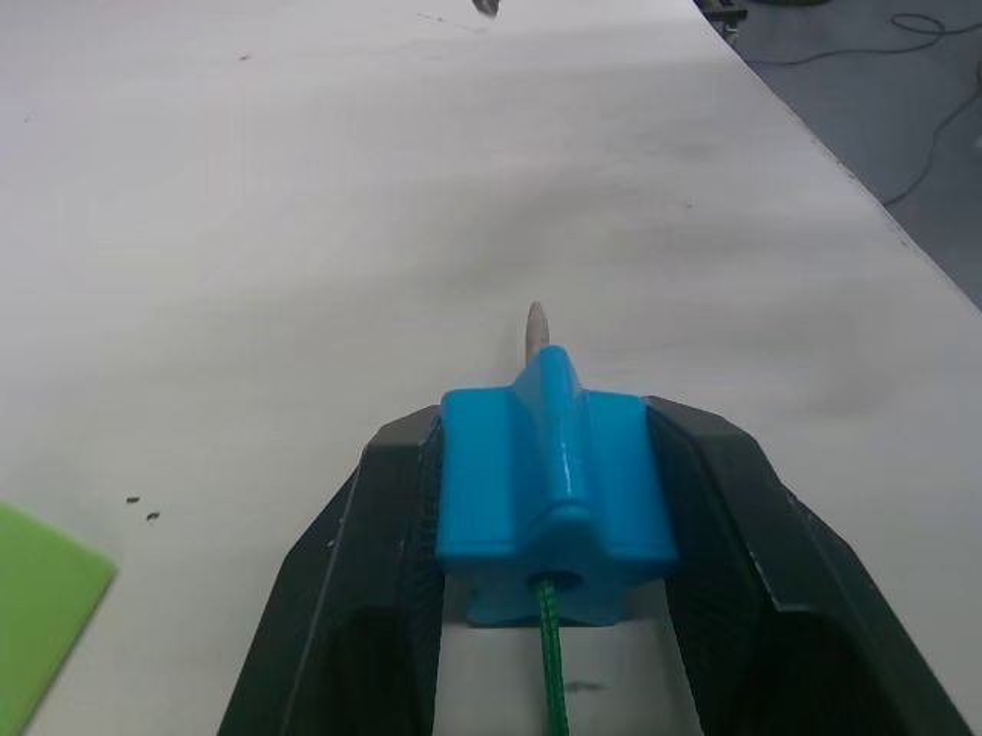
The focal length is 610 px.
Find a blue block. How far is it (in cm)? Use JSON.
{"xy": [554, 502], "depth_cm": 7.0}
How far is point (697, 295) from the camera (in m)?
0.139
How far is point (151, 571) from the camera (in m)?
0.100
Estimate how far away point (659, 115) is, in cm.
20.2
